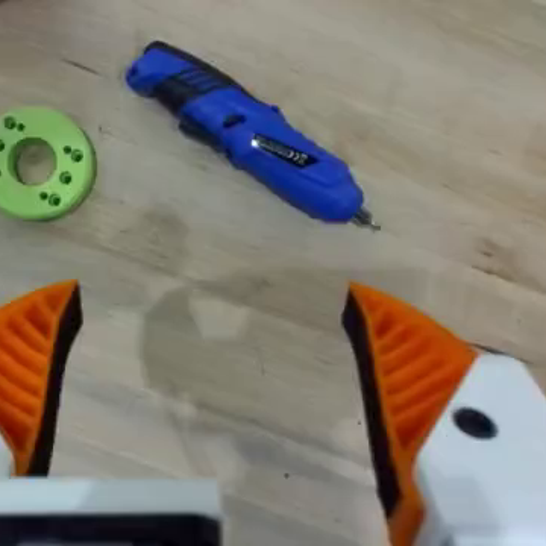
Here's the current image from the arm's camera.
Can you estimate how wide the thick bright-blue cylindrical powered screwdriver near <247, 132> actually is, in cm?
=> 5.2 cm
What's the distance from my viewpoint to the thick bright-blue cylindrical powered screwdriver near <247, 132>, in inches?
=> 16.0 in
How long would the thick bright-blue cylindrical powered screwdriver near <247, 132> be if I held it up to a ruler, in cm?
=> 21.8 cm
